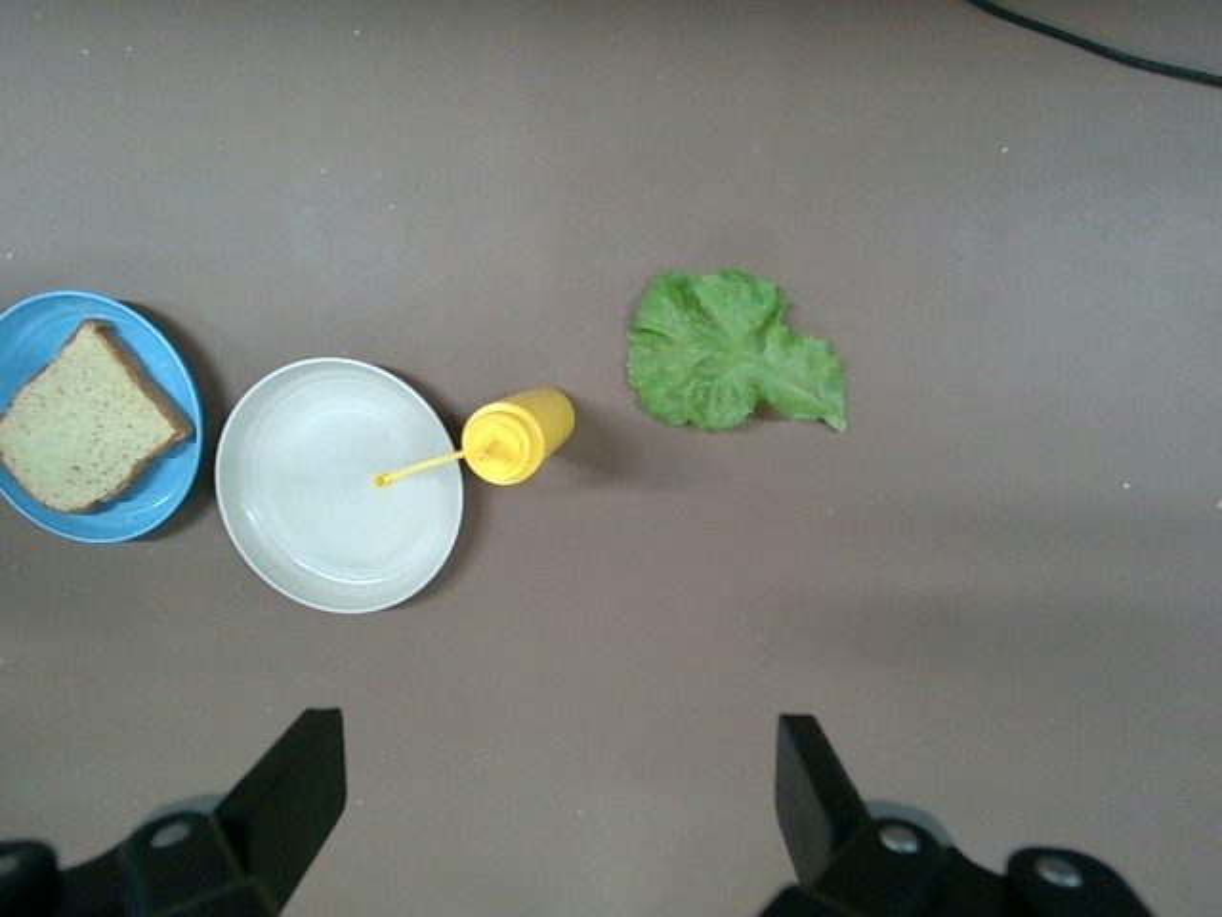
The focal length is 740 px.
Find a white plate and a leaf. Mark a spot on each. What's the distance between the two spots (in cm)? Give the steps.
White plate: at (346, 545), depth ~ 58.6 cm
Leaf: at (715, 352), depth ~ 52.3 cm
Gap in the image plane ~ 31.8 cm
Depth gap = 58.6 - 52.3 = 6.3 cm
Straight-line distance = sqrt(gap in the image plane**2 + depth gap**2) = sqrt(31.8**2 + 6.3**2) = 32.4 cm
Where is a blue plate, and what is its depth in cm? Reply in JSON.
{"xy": [41, 323], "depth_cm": 57.6}
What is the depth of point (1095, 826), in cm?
56.5
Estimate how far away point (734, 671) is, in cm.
57.5
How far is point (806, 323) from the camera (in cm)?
52.7
